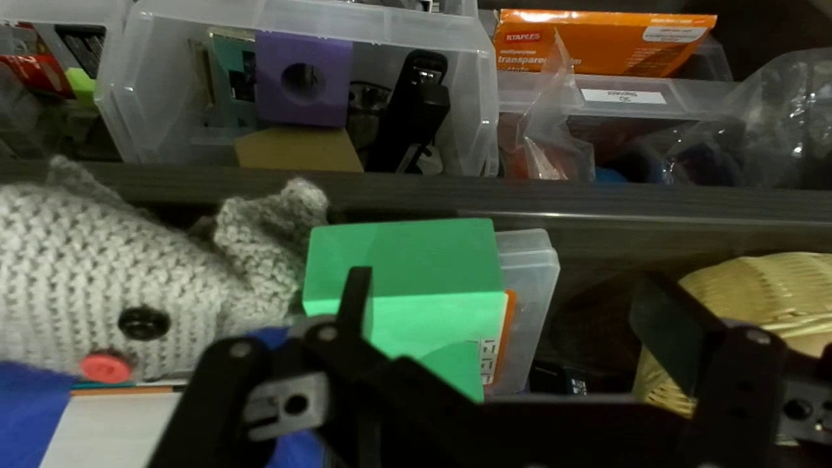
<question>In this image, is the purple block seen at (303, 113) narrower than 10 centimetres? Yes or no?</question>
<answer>yes</answer>
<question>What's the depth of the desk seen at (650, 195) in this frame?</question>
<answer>Somewhere near 24.8 centimetres.</answer>
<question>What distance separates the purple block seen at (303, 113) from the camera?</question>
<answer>41.3 centimetres, roughly.</answer>
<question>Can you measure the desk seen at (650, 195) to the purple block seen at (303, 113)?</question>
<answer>Roughly 28.7 centimetres in a straight line.</answer>
